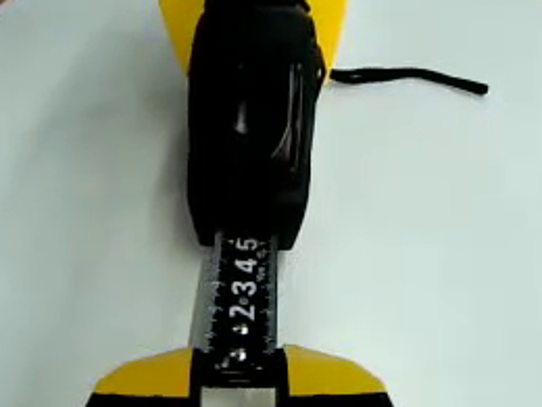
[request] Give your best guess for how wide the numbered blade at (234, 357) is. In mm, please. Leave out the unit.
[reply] 20
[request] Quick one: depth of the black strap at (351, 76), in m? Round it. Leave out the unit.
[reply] 0.27
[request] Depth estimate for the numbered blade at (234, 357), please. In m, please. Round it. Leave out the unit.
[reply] 0.11
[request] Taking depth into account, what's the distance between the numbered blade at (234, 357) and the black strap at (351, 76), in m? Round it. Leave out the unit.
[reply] 0.19
